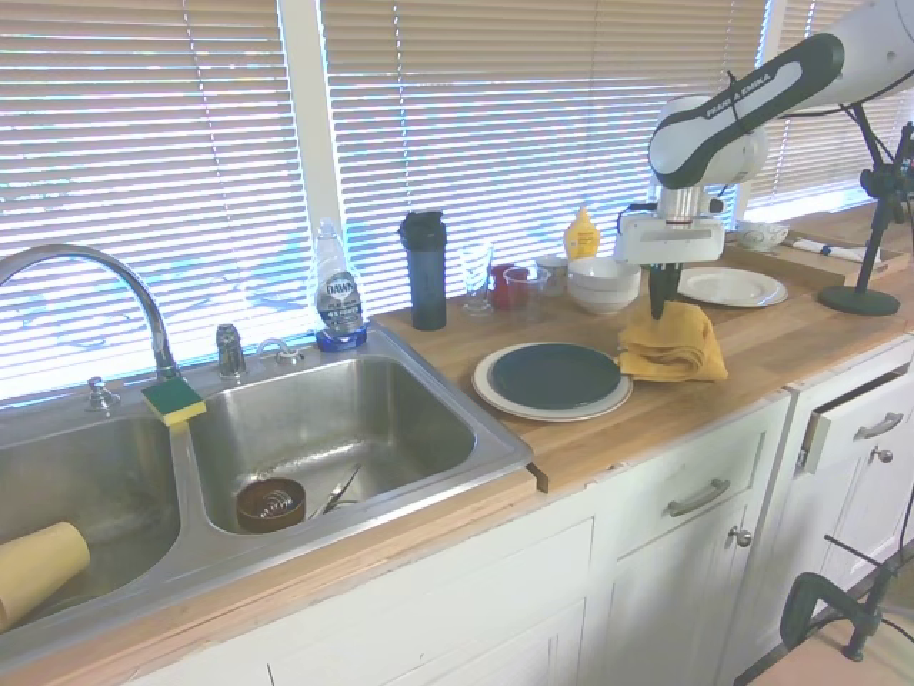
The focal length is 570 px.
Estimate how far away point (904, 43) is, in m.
0.58
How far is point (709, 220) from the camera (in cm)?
92.5
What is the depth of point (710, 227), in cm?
94.5
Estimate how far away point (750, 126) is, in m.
0.69
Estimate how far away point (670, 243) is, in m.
0.93
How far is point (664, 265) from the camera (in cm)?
94.5
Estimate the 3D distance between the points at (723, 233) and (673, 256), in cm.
9.7
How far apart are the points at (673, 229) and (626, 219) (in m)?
0.09
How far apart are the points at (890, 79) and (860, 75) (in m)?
0.03
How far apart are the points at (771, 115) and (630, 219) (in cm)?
26.2
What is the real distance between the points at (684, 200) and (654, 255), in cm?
9.4
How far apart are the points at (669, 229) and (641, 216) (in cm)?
5.4
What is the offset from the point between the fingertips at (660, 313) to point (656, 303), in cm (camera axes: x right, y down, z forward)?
-1.1, -1.7, -1.1
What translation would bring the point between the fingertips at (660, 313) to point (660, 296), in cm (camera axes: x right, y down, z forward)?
-0.9, -2.8, -2.4
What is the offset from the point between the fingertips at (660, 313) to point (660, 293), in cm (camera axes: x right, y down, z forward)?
-0.9, -3.3, -2.6
